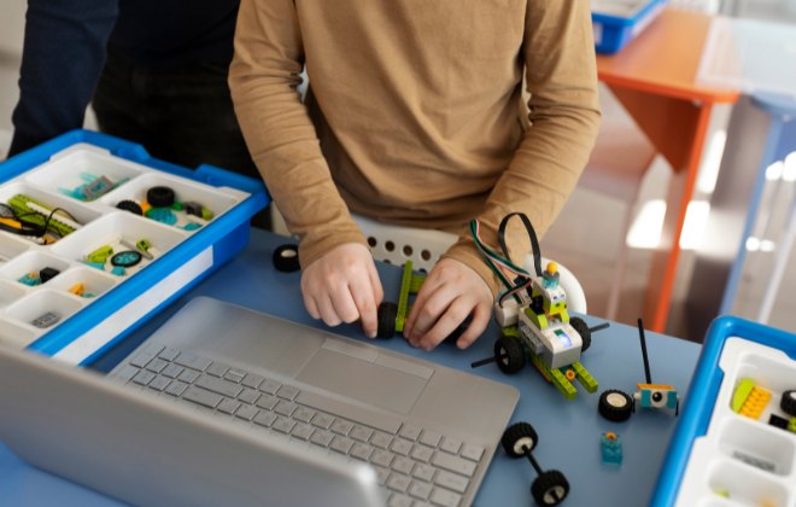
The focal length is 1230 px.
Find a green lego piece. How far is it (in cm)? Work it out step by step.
Location: (403, 297)
Endpoints: (399, 332), (409, 261)
Apparent size = √((409 − 399)² + (332 − 261)²) = 72 px
Real size ≈ 6.7 cm
Depth = focal length × real size ÷ apparent size = 1230 × 6.7 ÷ 72 = 114.5 cm
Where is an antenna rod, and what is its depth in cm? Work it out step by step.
Location: (644, 351)
Endpoints: (639, 319), (649, 383)
Apparent size = √((649 − 639)² + (383 − 319)²) = 65 px
Real size ≈ 5.6 cm
Depth = focal length × real size ÷ apparent size = 1230 × 5.6 ÷ 65 = 106.0 cm
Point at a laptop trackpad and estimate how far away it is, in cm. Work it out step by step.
Location: (364, 379)
Endpoints: (304, 366), (420, 392)
Apparent size = √((420 − 304)² + (392 − 366)²) = 119 px
Real size ≈ 10.3 cm
Depth = focal length × real size ÷ apparent size = 1230 × 10.3 ÷ 119 = 106.5 cm
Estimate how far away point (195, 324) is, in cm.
111.9
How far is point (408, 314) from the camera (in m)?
1.139
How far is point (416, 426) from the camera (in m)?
1.021
